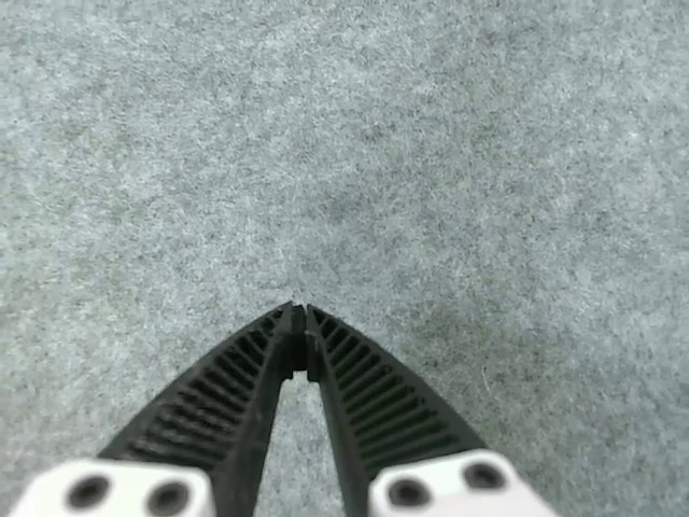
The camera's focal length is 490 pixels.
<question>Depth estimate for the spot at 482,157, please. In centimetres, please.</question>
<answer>~17.1 cm</answer>
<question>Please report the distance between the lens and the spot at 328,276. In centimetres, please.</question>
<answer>~16.5 cm</answer>
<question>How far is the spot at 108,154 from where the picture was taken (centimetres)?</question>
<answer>~17.4 cm</answer>
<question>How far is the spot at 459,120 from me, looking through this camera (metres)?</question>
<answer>~0.174 m</answer>
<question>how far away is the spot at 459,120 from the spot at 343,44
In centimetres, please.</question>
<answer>~5.0 cm</answer>
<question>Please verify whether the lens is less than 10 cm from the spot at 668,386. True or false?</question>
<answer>False</answer>
